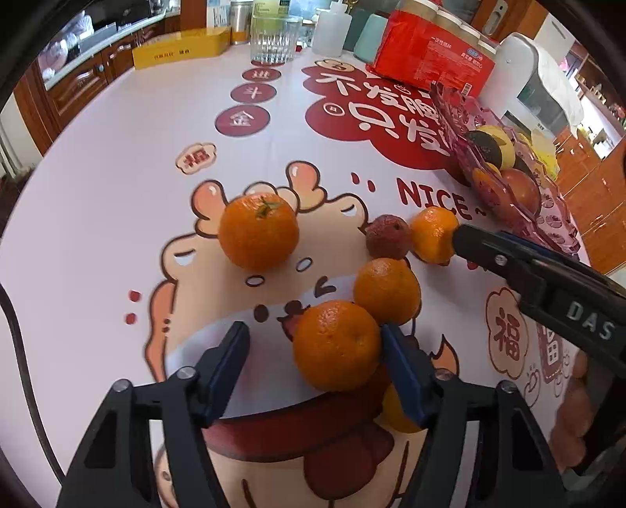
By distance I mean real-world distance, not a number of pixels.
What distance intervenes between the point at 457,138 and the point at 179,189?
229mm

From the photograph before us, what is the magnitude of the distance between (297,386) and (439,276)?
5.17 inches

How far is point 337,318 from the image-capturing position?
10.5 cm

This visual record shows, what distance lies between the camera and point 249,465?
0.313 ft

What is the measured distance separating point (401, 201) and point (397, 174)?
1.34 inches

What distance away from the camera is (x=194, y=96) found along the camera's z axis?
0.698ft

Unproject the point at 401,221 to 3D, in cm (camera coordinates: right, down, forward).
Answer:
(5.8, -2.8, 14.8)

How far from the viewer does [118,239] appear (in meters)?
0.131

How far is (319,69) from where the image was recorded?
0.968 feet

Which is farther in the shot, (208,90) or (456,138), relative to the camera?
(208,90)

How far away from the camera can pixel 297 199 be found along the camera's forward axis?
0.171 metres

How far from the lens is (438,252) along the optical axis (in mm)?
147

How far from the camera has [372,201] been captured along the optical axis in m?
0.185

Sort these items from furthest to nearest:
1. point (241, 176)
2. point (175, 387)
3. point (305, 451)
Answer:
1. point (241, 176)
2. point (305, 451)
3. point (175, 387)

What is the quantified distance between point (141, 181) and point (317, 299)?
170mm

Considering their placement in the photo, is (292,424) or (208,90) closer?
(292,424)

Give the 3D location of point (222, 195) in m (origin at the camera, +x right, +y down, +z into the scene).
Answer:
(-0.065, -0.050, 0.160)
